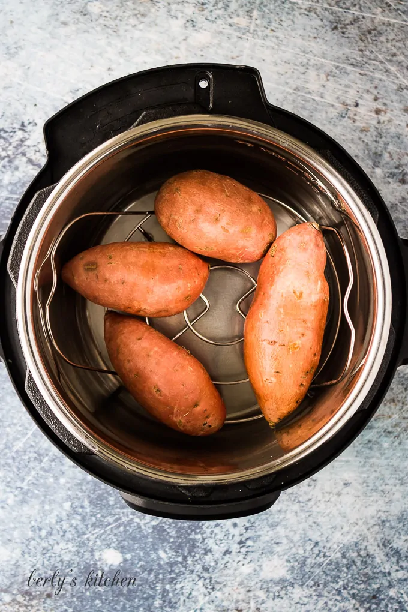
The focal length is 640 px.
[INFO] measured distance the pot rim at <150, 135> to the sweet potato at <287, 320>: 14.8 centimeters.
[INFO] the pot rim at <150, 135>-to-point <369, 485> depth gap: 12.2 centimeters.
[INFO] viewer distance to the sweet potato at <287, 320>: 42.3 centimeters.
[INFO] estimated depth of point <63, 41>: 51.0 centimeters.
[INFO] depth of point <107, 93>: 41.6 centimeters.
